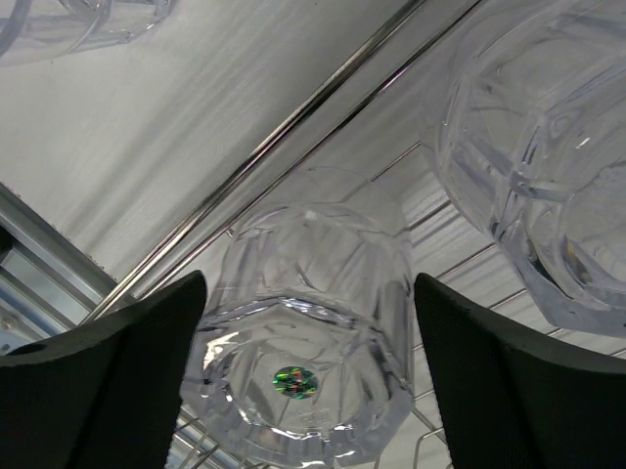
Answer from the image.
Q: Distance from camera to the point at column 16, row 205 minus distance to the point at column 272, row 120: what is it?
A: 4.5 centimeters
Q: For the point at column 20, row 371 and the point at column 8, row 185, which is farther from the camera?
A: the point at column 8, row 185
Q: the point at column 203, row 176 or the point at column 159, row 390 nearer to camera
A: the point at column 159, row 390
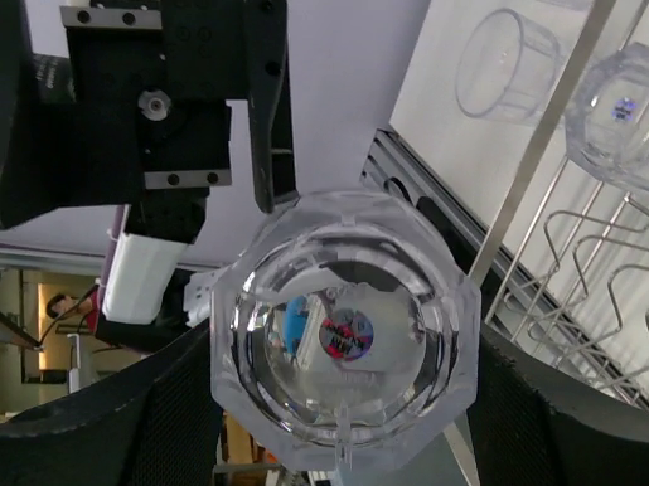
Q: Distance from camera to the point at column 582, row 358 minus distance to the point at column 648, row 82: what is it?
A: 14.2 centimeters
Q: For the point at column 594, row 309 and the point at column 366, row 30, which is farther from the camera?
A: the point at column 366, row 30
Q: the point at column 377, row 20 or the point at column 131, row 53 nearer to camera
A: the point at column 131, row 53
